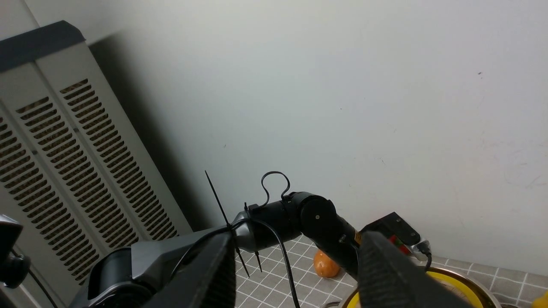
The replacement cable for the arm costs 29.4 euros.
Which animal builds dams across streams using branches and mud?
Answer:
The beaver
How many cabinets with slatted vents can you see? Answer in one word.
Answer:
One
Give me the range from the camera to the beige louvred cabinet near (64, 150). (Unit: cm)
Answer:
109.0 centimeters.
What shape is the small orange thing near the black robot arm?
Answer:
Roughly round
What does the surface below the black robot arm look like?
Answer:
Pale with a grid of lines
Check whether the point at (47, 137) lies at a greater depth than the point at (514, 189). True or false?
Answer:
True.
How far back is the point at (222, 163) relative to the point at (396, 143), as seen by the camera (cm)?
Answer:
42.0 centimeters.
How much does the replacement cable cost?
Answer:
29.4 euros
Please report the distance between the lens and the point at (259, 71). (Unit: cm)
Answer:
86.5 centimeters.
